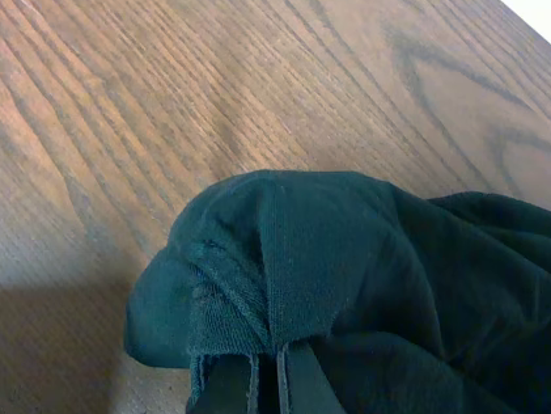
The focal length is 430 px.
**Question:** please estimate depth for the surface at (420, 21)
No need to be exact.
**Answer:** 12 inches

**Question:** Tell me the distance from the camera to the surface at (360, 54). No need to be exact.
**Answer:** 12 inches

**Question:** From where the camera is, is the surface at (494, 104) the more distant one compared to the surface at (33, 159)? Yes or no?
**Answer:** yes

